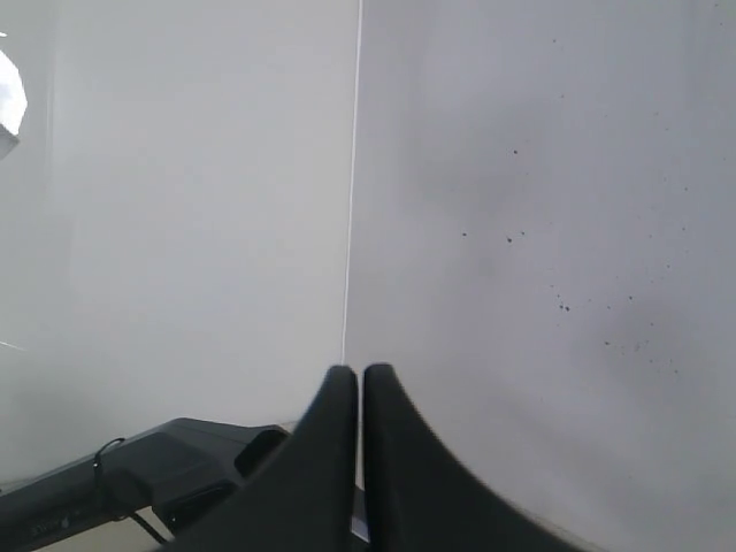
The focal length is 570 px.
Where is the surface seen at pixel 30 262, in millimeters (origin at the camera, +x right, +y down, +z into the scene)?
(-512, 17, 876)

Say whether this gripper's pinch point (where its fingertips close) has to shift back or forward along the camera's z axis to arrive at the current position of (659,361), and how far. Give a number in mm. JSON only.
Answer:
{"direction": "forward", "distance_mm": 615}

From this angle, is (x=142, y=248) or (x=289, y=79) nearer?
(x=142, y=248)

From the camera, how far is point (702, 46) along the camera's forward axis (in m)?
0.711

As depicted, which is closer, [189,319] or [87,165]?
[87,165]

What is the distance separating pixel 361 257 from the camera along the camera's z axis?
1205mm

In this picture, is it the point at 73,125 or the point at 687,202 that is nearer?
the point at 687,202

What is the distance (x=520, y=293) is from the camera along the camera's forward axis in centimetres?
90.0

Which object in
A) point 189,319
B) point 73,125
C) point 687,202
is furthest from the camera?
point 189,319

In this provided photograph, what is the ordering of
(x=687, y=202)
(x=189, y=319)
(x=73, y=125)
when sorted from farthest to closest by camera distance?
(x=189, y=319), (x=73, y=125), (x=687, y=202)

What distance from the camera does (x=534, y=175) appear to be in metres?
0.887

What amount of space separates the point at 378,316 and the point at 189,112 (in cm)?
53.1

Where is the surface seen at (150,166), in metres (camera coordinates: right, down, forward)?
(-0.367, -0.146, 0.973)

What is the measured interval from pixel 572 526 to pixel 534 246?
40.8 centimetres

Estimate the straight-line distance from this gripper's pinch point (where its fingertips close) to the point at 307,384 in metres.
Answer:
1.110

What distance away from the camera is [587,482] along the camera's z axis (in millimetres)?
807

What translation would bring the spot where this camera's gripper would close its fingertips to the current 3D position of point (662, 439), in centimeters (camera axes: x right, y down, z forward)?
(38.0, 20.8, 60.9)

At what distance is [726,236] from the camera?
2.234 ft

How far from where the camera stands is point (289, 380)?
1.168m

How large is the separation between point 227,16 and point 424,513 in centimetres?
109.7

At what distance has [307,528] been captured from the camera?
0.064m

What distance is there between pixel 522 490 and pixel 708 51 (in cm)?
67.0

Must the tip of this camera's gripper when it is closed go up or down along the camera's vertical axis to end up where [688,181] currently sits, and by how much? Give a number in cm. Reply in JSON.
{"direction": "up", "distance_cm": 12.0}

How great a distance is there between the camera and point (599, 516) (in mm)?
792

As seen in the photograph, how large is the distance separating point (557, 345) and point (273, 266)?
559 millimetres

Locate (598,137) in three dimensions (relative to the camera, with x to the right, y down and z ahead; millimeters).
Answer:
(331, -162, 810)

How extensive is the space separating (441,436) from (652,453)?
37.2 cm
